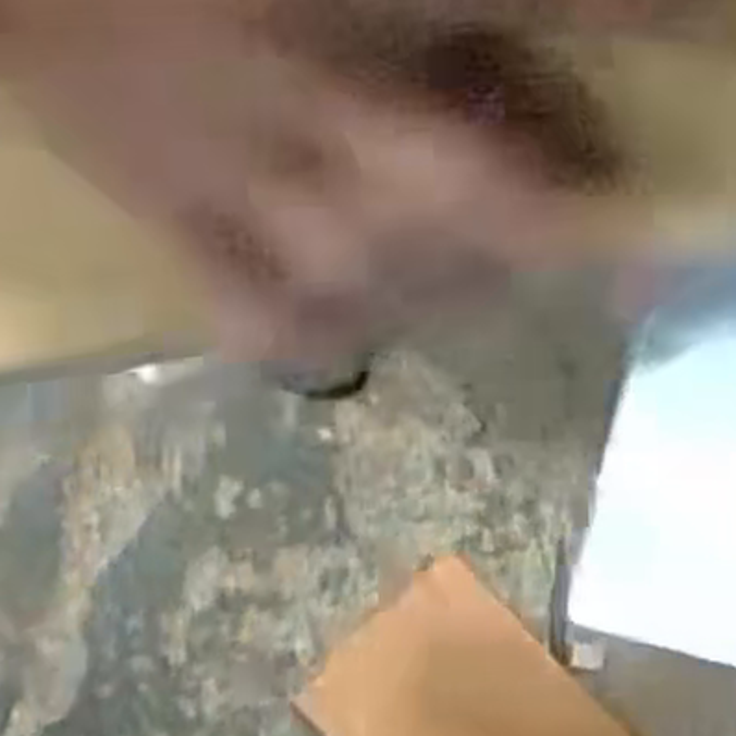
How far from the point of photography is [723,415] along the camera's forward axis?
0.953 ft

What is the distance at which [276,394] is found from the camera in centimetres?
119.2

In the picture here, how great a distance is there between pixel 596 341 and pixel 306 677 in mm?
362

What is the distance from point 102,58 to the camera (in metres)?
0.294

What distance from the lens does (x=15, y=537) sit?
46.75 inches

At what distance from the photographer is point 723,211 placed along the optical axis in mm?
287

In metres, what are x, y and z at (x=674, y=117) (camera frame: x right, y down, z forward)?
(0.064, -0.052, 0.286)

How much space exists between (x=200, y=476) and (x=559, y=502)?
299 mm

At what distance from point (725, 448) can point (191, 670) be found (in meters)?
0.917

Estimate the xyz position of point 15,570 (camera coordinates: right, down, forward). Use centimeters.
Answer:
(-28.2, 16.5, 118.0)

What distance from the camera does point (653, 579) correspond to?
29.3 centimetres

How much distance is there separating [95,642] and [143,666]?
0.144 feet

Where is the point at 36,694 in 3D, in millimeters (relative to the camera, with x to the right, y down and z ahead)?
(-261, 260, 1154)

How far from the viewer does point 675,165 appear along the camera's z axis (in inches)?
11.32

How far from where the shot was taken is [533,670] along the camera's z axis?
111.7 centimetres

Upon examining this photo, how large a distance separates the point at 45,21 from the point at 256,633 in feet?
2.969

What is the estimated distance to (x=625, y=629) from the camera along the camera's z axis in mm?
294

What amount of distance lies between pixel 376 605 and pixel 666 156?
89.0 cm
